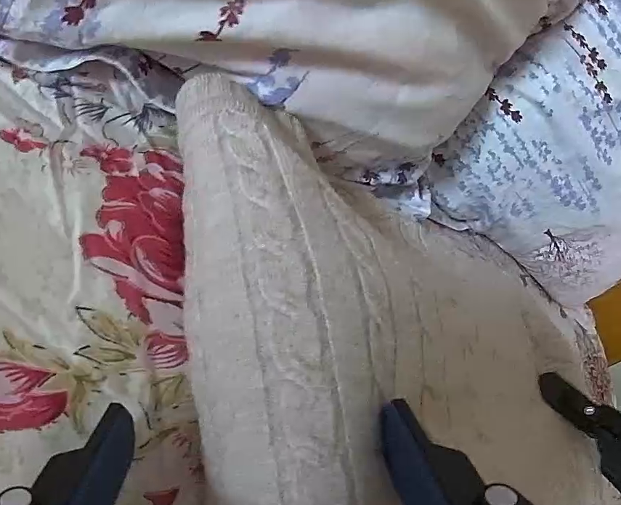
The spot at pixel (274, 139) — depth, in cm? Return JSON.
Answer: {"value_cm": 15.9}
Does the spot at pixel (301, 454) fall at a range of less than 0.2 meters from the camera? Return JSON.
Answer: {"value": true}
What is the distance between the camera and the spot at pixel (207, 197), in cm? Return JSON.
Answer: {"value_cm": 13.8}
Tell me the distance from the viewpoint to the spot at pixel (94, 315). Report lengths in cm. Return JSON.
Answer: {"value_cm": 12.3}
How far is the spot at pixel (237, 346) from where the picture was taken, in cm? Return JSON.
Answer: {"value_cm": 10.9}
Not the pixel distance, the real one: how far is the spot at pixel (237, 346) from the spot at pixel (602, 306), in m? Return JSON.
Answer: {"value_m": 1.885}
